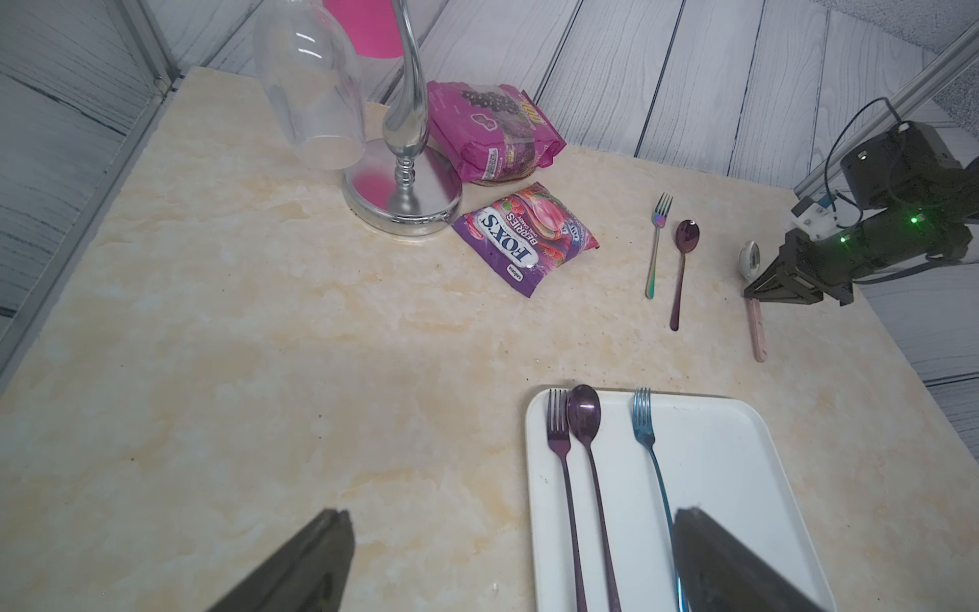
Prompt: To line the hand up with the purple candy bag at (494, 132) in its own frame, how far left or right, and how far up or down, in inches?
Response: left: 0.1, then up: 3.4

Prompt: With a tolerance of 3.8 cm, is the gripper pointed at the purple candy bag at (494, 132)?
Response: No

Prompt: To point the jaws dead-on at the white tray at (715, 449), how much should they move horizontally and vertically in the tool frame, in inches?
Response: right: 9.5, then down: 8.1

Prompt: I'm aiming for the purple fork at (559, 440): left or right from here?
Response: right

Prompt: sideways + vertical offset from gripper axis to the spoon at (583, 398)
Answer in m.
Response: right: 0.085, then down: 0.132

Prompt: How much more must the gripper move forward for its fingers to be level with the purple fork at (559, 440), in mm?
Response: 180

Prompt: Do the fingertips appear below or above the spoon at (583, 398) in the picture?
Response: Below

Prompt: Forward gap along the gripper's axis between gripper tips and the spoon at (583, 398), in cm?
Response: 20.6

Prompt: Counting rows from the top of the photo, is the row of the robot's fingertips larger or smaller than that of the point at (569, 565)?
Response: Smaller

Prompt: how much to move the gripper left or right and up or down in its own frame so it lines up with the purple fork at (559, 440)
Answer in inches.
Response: right: 2.3, then down: 6.2

